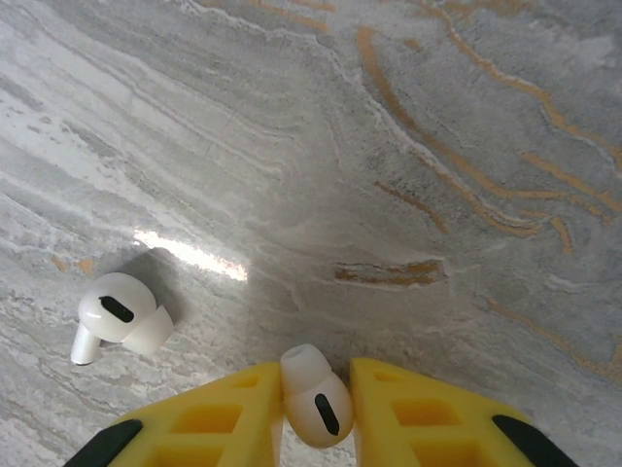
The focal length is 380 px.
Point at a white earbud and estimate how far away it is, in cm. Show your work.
Pixel: (319, 409)
Endpoints: (290, 349), (336, 442)
Size in the image = sqrt((336 - 290)**2 + (442 - 349)**2) = 104 px
Real size ~ 2.3 cm
Distance = focal length * real size / size in the image = 380 * 2.3 / 104 = 8.4 cm
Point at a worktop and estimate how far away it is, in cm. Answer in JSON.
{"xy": [437, 146], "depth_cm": 7.6}
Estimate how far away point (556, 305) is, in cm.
8.1
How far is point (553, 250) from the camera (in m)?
0.077
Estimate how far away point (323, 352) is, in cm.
9.4
